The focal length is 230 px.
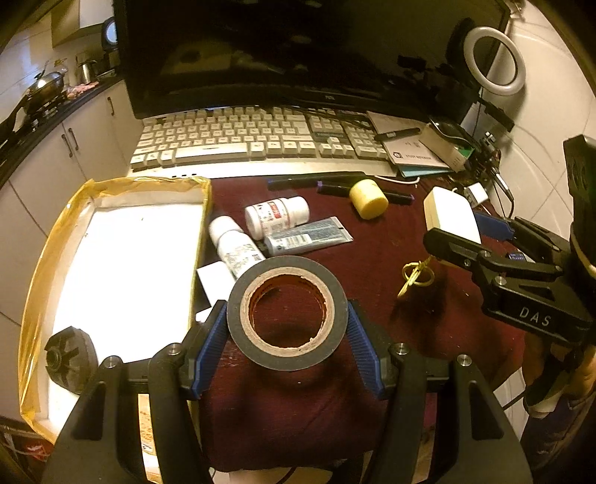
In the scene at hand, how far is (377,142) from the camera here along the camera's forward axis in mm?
348

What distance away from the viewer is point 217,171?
0.29 metres

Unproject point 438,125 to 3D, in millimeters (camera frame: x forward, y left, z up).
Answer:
(302, -269, 212)

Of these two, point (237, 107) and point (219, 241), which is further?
point (237, 107)

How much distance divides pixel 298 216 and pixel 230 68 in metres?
0.28

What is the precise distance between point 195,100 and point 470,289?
505 millimetres

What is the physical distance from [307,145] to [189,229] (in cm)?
20.4

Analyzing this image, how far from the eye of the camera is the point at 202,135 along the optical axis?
0.30 meters

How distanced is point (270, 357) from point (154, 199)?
0.24 m

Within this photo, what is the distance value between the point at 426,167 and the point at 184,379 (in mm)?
441

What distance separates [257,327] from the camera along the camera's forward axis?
18.3 cm

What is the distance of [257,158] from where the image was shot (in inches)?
12.06

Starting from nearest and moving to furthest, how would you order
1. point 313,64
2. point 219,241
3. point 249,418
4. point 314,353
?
point 314,353 < point 249,418 < point 219,241 < point 313,64

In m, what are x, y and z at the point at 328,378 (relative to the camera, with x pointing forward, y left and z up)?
(0.161, -0.033, -0.107)

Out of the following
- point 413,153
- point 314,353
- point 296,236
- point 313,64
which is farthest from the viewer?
point 413,153

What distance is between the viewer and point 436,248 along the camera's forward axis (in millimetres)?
127

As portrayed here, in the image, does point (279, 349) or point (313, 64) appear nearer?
point (279, 349)

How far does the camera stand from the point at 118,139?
39.05 inches

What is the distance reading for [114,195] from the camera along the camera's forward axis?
22.3 centimetres

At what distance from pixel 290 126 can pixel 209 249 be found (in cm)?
23.6

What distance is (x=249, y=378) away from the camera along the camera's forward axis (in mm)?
157

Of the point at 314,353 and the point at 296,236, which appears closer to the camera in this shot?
the point at 314,353

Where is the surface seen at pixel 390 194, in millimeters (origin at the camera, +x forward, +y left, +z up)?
(289, -142, 70)
